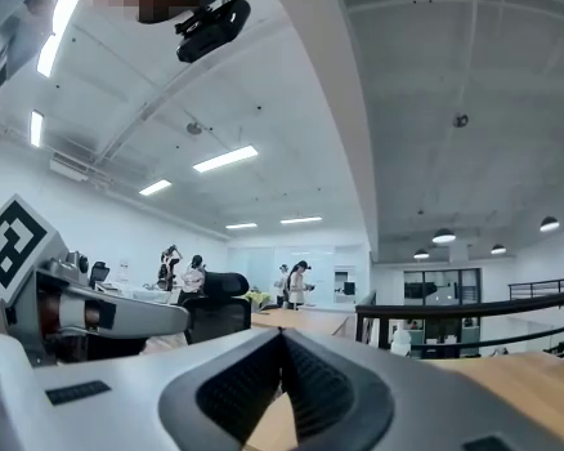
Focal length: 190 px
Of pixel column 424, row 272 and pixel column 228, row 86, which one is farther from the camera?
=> pixel column 424, row 272
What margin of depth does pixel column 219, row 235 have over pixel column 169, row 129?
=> around 11.2 feet
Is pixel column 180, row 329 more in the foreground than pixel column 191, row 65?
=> yep
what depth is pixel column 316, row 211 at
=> around 20.4 feet
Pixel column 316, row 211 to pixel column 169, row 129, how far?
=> around 15.3 feet
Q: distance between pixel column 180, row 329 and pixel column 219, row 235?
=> around 22.1 feet
